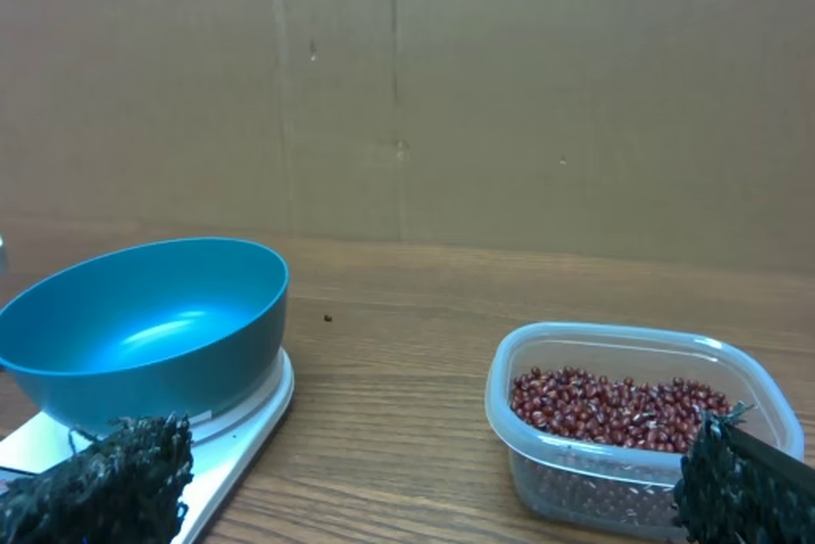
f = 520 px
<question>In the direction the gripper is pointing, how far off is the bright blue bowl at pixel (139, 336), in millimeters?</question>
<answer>I'd say 246 mm.</answer>
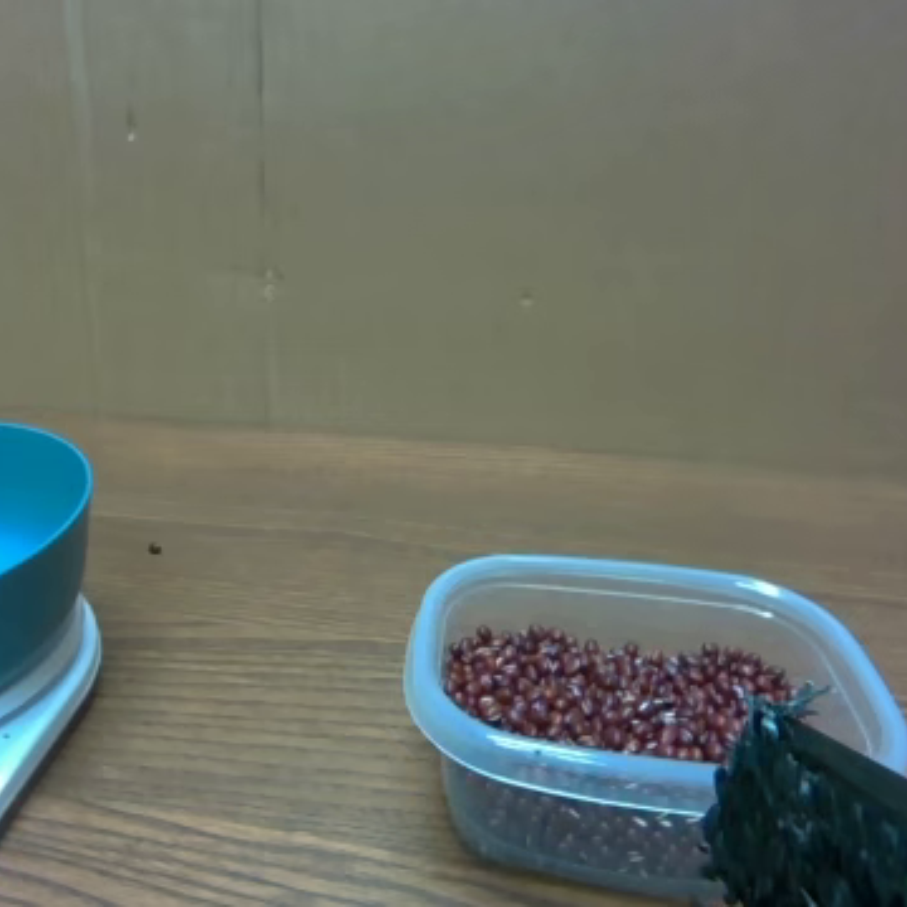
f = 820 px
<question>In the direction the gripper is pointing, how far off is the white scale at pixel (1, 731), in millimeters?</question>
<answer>I'd say 172 mm.</answer>
